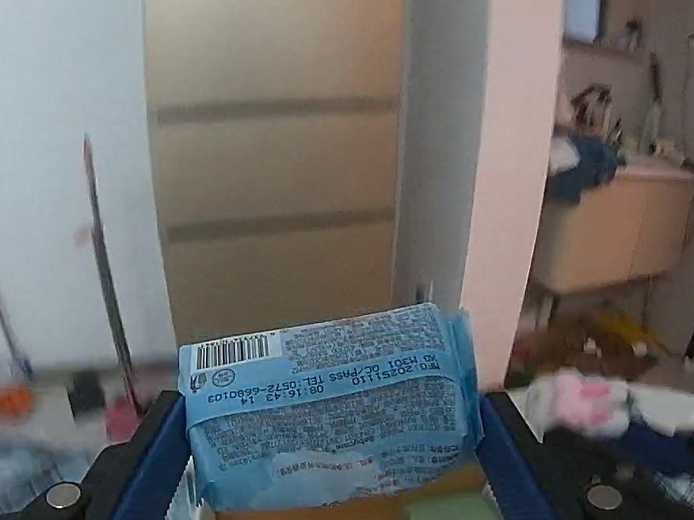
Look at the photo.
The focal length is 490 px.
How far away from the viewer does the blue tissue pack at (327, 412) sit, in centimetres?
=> 10.9 centimetres
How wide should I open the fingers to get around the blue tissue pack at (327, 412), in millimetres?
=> 45 millimetres
